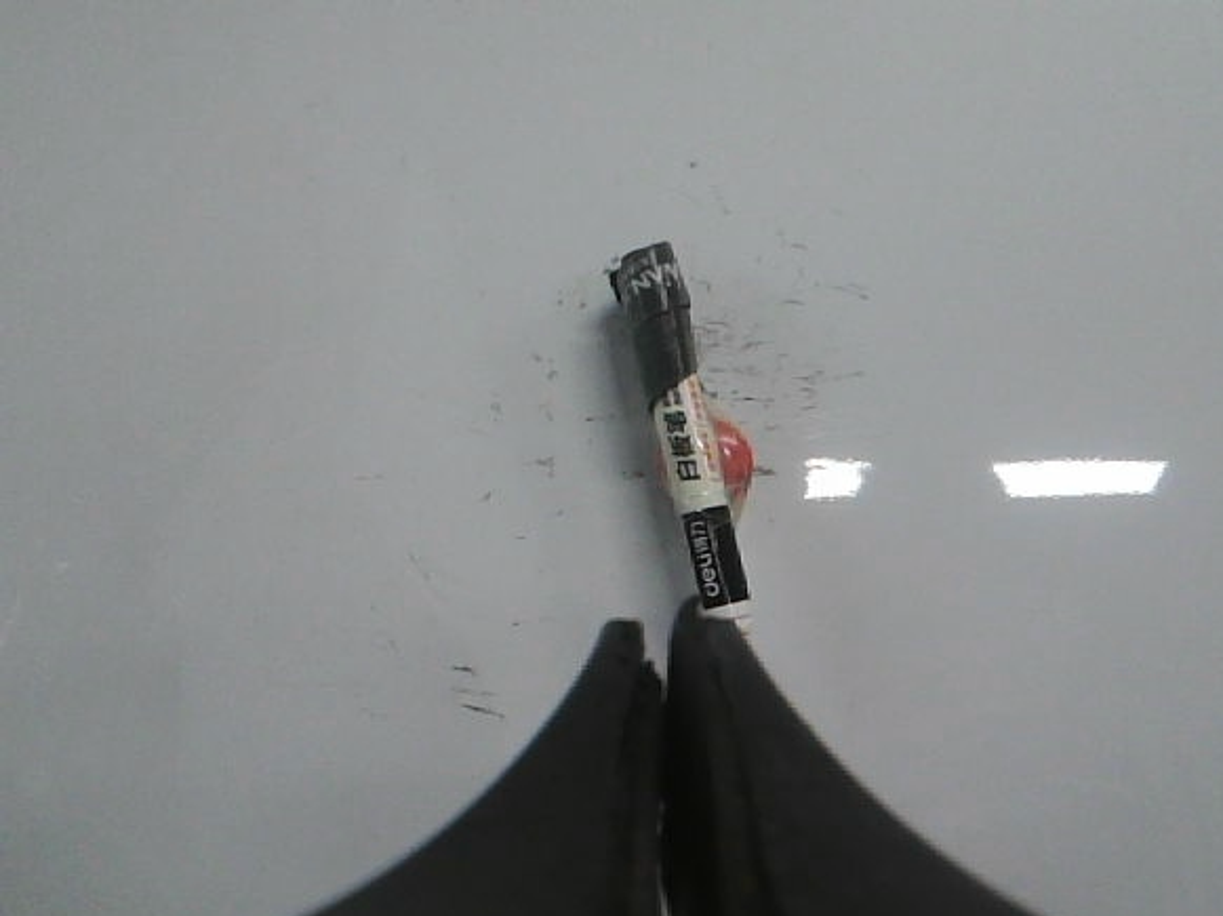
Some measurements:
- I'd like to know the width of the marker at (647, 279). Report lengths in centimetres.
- 1.6 cm
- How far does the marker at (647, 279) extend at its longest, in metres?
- 0.116 m
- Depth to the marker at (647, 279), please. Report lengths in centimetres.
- 29.9 cm
